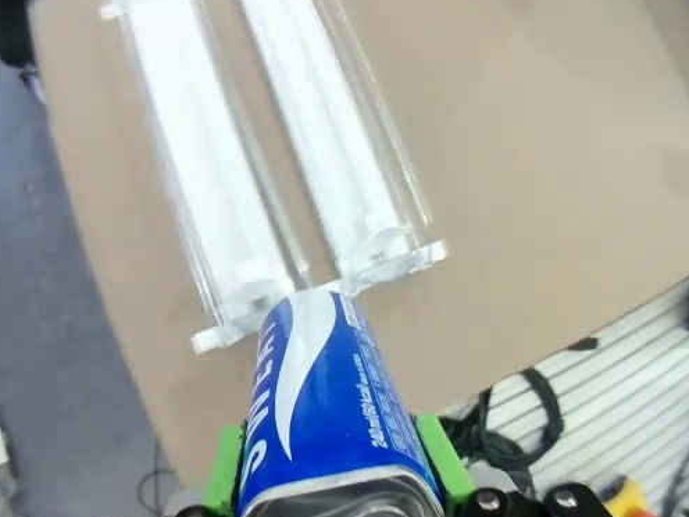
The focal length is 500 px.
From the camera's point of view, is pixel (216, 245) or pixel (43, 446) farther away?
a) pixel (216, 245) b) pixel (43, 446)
b
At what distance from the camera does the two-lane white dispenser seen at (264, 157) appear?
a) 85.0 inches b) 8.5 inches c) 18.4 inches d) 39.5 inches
c
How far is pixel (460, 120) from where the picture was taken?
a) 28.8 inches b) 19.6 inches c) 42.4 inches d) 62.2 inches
b
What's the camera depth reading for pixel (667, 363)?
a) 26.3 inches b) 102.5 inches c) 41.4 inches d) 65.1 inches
a
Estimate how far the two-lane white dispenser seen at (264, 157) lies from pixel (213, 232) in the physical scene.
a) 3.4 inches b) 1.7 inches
a
